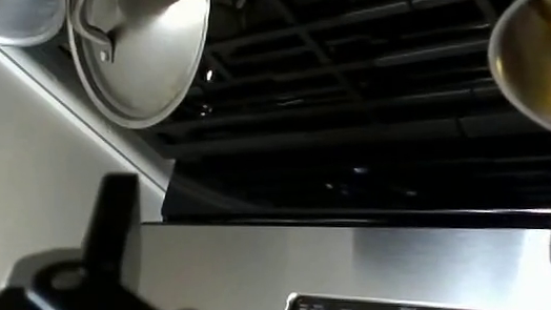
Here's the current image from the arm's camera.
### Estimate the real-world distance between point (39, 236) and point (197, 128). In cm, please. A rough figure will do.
Taking depth into account, point (39, 236) and point (197, 128) are 22 cm apart.

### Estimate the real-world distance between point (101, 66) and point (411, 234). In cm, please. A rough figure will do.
Taking depth into account, point (101, 66) and point (411, 234) are 28 cm apart.

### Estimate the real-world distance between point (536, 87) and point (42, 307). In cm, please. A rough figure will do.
Taking depth into account, point (536, 87) and point (42, 307) are 41 cm apart.

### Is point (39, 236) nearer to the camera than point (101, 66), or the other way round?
Point (101, 66) and point (39, 236) differ in depth, and the closer of them is point (101, 66).

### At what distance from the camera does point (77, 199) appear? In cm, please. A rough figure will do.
The camera is separated from point (77, 199) by 89 cm.

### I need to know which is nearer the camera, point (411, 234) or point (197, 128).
Out of point (411, 234) and point (197, 128), closest to the camera is point (411, 234).

